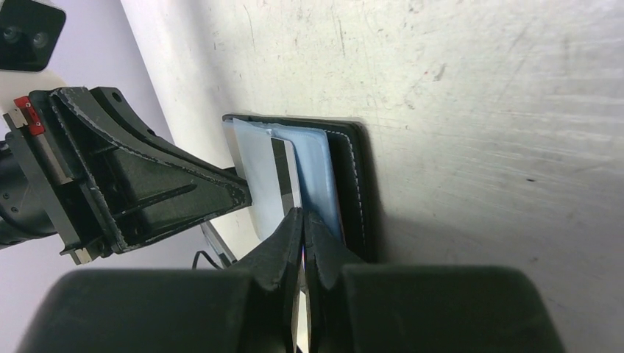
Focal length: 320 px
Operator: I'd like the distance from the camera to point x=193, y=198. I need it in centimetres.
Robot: Depth: 20.2 cm.
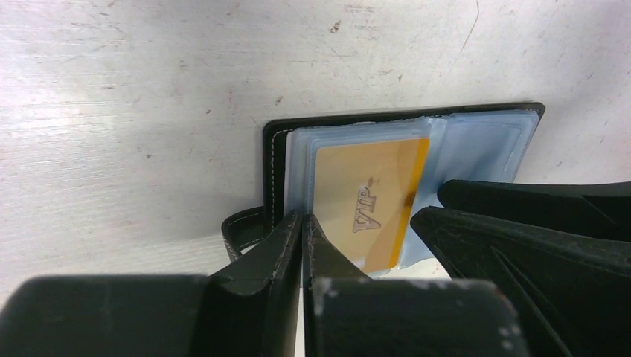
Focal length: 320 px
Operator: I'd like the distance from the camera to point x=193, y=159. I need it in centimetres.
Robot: Depth: 12.5 cm.
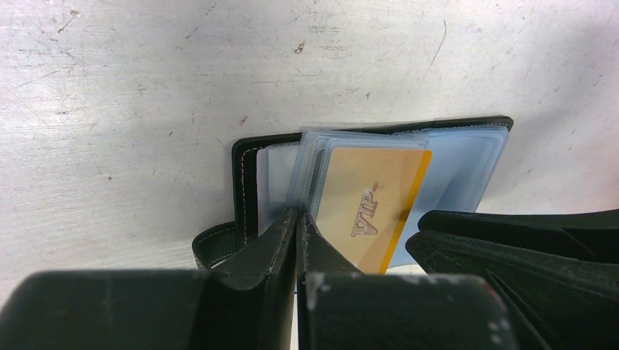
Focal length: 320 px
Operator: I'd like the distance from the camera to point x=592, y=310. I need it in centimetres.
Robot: Depth: 11.0 cm.
